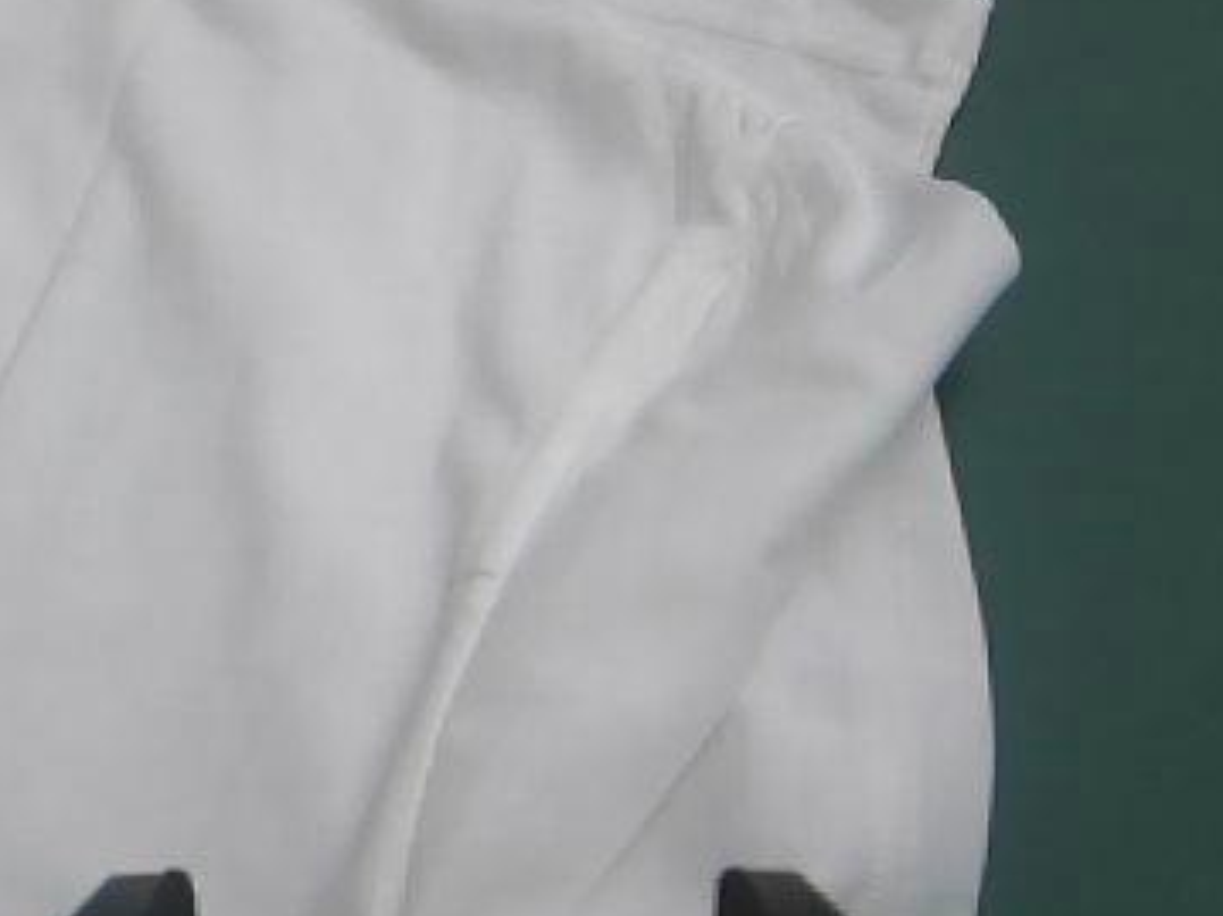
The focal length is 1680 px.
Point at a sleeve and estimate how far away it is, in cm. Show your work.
Location: (723, 665)
Edge pixels: (454, 691), (983, 805)
Apparent span = √((983 - 454)² + (805 - 691)²) = 541 px
Real span ≈ 9.0 cm
Depth = focal length · real span / apparent span = 1680 · 9.0 / 541 = 27.9 cm
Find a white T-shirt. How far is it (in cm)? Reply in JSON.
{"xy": [59, 349], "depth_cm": 32.9}
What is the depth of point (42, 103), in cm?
35.0
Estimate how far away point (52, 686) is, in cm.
30.2
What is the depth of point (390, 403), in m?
0.317
